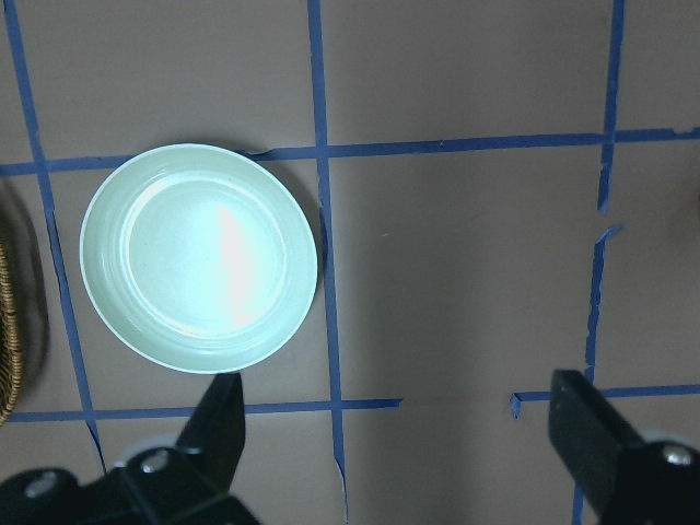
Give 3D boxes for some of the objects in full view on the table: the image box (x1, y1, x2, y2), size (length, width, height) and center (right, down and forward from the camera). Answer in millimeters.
1. light green plate: [80, 144, 317, 373], [192, 192, 21], [-127, -1, 442] mm

